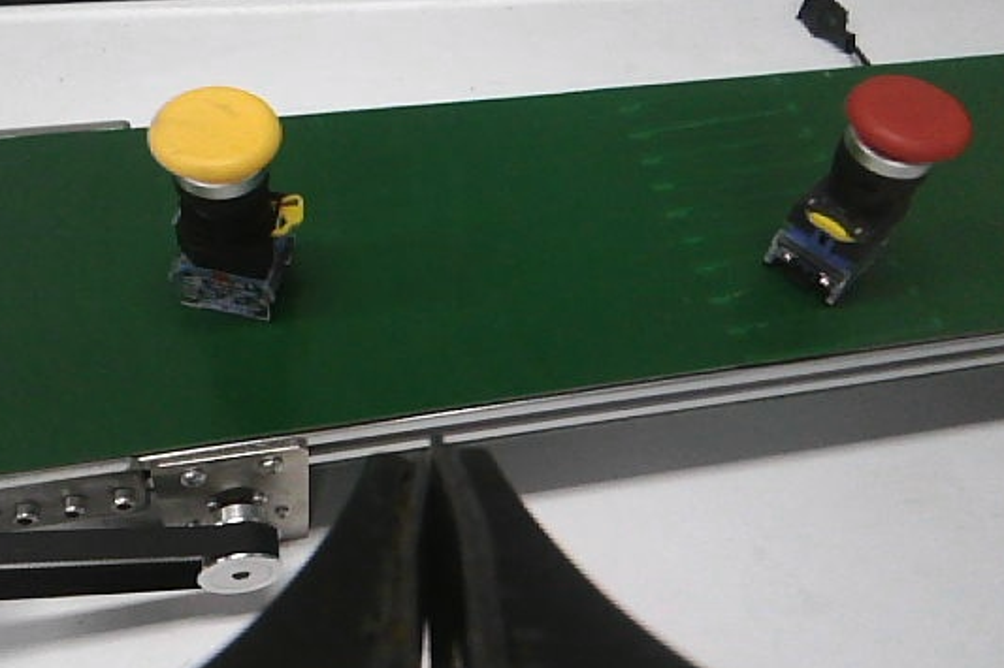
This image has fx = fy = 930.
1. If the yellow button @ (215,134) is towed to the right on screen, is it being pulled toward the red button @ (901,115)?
yes
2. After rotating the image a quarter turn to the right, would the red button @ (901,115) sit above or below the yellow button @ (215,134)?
below
